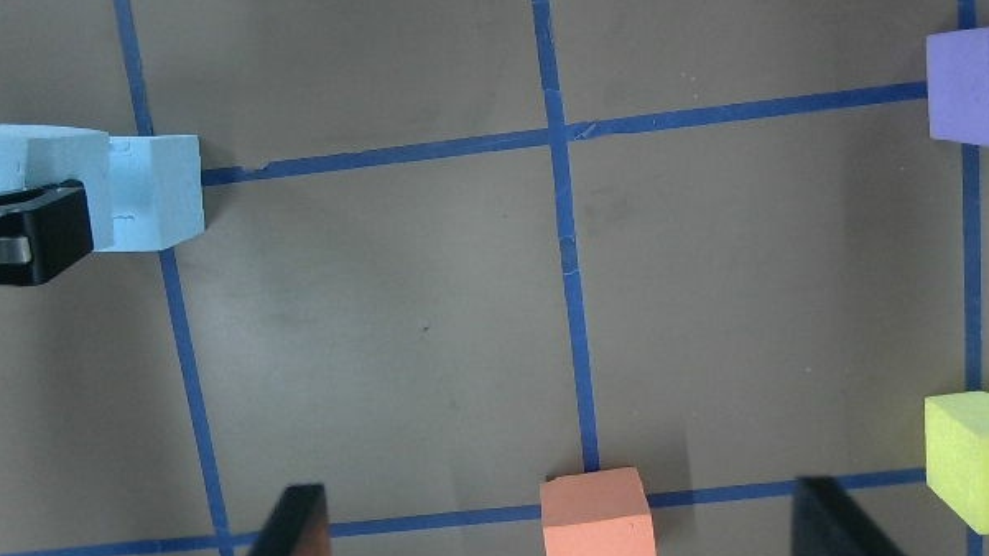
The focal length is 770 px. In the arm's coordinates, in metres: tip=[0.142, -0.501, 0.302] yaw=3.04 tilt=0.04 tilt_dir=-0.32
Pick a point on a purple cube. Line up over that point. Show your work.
Purple cube: pixel (973, 64)
Going straight down, the gripper lands at: (540, 265)
Offset right in the image ≈ 0.222 m
Offset up in the image ≈ 0.110 m
Image right, in the arm's axes = (cos(yaw), sin(yaw)) = (cos(3.04), sin(3.04)) = (-0.995, 0.101)
Image up, in the arm's axes = (-sin(yaw), cos(yaw)) = (-0.101, -0.995)
Move = offset right × image right + offset up × image up = 0.222 × (-0.995, 0.101) + 0.110 × (-0.101, -0.995) = (-0.232, -0.087) m
Goal = tip + move = (0.142, -0.501) + (-0.232, -0.087) = (-0.090, -0.588) m
Length of the move = √((-0.232)² + (-0.087)²) = 0.248 m
Lined up before moving (within 0.02 m)? 0.248 ≥ 0.02, so no
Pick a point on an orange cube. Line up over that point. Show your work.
Orange cube: pixel (599, 538)
Going straight down, the gripper lands at: (540, 265)
Offset right in the image ≈ 0.031 m
Offset up in the image ≈ -0.148 m
Image right, in the arm's axes = (cos(yaw), sin(yaw)) = (cos(3.04), sin(3.04)) = (-0.995, 0.101)
Image up, in the arm's axes = (-sin(yaw), cos(yaw)) = (-0.101, -0.995)
Move = offset right × image right + offset up × image up = 0.031 × (-0.995, 0.101) + (-0.148) × (-0.101, -0.995) = (-0.016, 0.150) m
Goal = tip + move = (0.142, -0.501) + (-0.016, 0.150) = (0.126, -0.351) m
Length of the move = √((-0.016)² + 0.150²) = 0.151 m
Lined up before moving (within 0.02 m)? 0.151 ≥ 0.02, so no
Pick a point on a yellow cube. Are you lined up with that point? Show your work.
Yellow cube: pixel (973, 426)
Going straight down, the gripper lands at: (540, 265)
Offset right in the image ≈ 0.240 m
Offset up in the image ≈ -0.088 m
Image right, in the arm's axes = (cos(yaw), sin(yaw)) = (cos(3.04), sin(3.04)) = (-0.995, 0.101)
Image up, in the arm's axes = (-sin(yaw), cos(yaw)) = (-0.101, -0.995)
Move = offset right × image right + offset up × image up = 0.240 × (-0.995, 0.101) + (-0.088) × (-0.101, -0.995) = (-0.230, 0.112) m
Goal = tip + move = (0.142, -0.501) + (-0.230, 0.112) = (-0.088, -0.389) m
Length of the move = √((-0.230)² + 0.112²) = 0.256 m
Lined up (within 0.02 m)? 0.256 ≥ 0.02, so no
